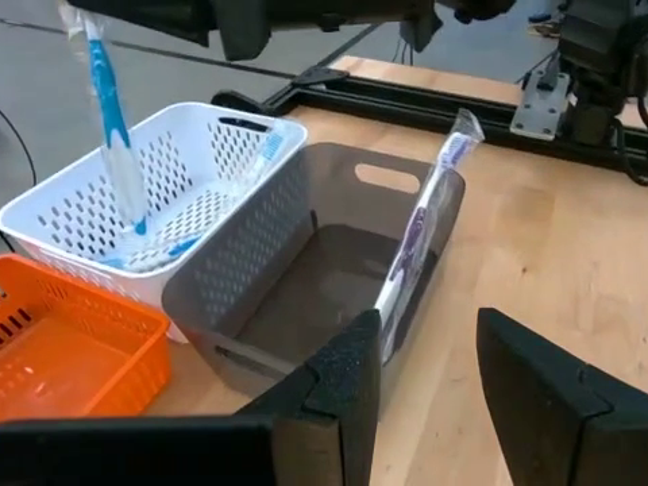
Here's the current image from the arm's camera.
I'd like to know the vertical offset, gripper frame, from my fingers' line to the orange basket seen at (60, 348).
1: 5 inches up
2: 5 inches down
2: 5 inches down

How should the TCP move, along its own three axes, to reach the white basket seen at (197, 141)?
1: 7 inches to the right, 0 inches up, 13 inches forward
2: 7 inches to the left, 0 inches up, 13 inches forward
2: 7 inches to the left, 0 inches up, 13 inches forward

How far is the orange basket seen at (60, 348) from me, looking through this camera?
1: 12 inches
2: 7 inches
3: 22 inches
1: 12 inches

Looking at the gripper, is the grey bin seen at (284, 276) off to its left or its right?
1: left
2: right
1: left

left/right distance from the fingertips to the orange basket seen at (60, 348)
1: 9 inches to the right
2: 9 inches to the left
2: 9 inches to the left

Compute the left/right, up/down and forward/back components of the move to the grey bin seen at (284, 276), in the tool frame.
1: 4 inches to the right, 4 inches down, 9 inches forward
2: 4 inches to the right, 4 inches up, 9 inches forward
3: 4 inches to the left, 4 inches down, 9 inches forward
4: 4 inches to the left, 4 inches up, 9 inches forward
3: 4 inches to the left, 4 inches down, 9 inches forward

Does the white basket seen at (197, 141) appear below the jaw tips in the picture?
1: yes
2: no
2: no

